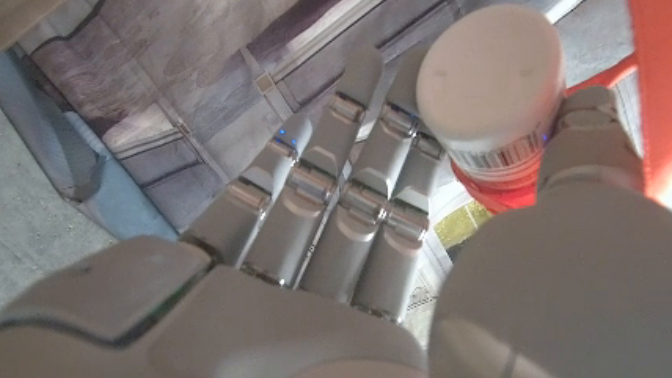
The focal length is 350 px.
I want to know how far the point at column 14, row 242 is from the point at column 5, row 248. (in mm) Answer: Roughly 15 millimetres.
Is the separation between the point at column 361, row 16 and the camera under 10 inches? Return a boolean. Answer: False
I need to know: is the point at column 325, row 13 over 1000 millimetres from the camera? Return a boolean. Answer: False
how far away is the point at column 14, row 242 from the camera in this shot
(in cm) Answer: Roughly 48.6 centimetres.
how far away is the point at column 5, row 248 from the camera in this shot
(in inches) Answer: Roughly 18.6 inches.
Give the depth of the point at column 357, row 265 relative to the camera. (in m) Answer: Roughly 0.107 metres.
